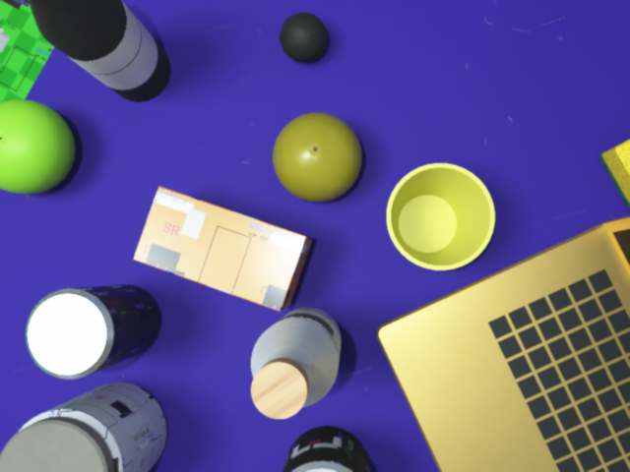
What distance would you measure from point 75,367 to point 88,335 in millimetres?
24

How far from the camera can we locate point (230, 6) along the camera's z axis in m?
0.581

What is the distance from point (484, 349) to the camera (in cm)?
53.9

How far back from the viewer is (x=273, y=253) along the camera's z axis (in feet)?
1.611

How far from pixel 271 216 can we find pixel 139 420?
0.681 feet

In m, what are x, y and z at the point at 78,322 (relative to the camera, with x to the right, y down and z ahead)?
(-0.172, 0.063, 0.449)

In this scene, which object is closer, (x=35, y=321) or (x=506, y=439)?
(x=35, y=321)

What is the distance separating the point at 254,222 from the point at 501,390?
25.9 centimetres

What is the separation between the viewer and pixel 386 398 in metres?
0.554

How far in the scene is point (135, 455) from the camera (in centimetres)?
47.6

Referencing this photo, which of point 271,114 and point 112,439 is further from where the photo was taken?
point 271,114

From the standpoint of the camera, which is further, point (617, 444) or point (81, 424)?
point (617, 444)

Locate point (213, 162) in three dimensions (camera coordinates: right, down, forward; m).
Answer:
(-0.095, -0.068, 0.574)

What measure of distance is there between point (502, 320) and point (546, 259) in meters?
0.066

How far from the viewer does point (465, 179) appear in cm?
48.8

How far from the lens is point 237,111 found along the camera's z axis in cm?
57.5

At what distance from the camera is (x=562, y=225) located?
0.553 metres
